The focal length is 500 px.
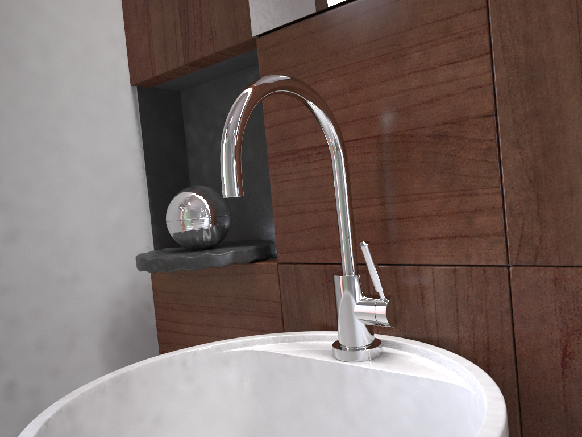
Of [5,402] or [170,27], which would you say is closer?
[5,402]

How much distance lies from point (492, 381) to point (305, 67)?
16.9 inches

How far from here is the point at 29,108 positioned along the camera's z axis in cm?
77

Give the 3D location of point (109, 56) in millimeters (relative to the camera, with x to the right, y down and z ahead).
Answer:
(-316, -282, 878)

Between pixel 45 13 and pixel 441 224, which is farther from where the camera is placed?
pixel 45 13

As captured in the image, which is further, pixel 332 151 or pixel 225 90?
pixel 225 90

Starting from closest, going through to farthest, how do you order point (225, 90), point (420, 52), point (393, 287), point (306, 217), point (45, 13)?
point (420, 52) → point (393, 287) → point (306, 217) → point (45, 13) → point (225, 90)

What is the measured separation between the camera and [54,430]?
1.51ft

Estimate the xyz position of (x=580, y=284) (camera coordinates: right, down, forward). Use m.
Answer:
(0.27, 0.06, 0.47)

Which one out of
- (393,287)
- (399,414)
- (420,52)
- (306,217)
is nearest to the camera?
(399,414)

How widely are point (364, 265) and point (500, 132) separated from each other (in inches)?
8.7

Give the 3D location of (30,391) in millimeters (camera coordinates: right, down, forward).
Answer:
(-389, 259, 753)

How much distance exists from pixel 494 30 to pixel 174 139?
64 cm

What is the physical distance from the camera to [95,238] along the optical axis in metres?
0.84

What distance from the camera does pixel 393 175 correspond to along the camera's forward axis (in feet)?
1.93

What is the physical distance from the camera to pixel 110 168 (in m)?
0.87

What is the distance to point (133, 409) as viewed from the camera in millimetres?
575

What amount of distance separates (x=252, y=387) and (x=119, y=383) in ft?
0.55

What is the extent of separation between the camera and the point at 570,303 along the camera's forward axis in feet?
1.57

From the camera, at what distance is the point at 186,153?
1.00 metres

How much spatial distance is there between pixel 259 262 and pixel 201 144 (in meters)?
0.33

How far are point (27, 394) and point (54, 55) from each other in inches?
20.6

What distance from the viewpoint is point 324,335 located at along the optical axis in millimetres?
642
